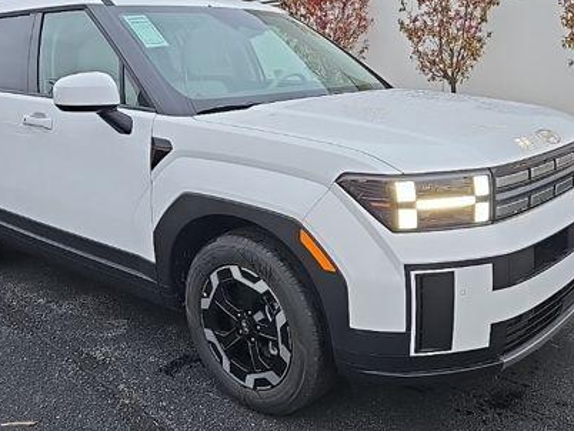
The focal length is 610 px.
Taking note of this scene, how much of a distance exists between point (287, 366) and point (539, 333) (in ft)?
3.20

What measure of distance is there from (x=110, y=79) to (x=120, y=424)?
1467 mm

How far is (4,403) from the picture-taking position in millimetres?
2741

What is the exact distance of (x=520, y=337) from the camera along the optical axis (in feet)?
7.29

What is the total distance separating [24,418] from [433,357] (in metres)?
1.72

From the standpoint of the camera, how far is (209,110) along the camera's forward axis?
2701 millimetres

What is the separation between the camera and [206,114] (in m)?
2.65

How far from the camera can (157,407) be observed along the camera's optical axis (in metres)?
2.66

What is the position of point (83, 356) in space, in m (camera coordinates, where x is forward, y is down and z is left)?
(3.15, 0.72, 1.04)

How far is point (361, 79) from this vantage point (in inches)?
141

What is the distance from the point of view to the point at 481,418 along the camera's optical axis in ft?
8.24

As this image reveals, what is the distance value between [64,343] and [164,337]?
52 cm

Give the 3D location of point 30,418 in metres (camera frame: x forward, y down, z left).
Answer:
(2.60, 0.86, 1.08)

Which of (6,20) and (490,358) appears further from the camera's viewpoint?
(6,20)

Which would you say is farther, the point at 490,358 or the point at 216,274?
the point at 216,274

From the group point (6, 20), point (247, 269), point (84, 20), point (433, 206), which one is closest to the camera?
point (433, 206)

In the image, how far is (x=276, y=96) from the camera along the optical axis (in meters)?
2.96

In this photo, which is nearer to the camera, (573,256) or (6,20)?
(573,256)

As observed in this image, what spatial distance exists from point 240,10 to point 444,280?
89.6 inches

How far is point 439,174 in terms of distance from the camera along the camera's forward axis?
6.64 feet

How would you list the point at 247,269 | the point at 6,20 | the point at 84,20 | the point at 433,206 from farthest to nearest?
the point at 6,20
the point at 84,20
the point at 247,269
the point at 433,206

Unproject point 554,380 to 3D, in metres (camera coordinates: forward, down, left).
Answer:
(2.78, 0.76, -1.23)

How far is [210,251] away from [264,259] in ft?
1.02
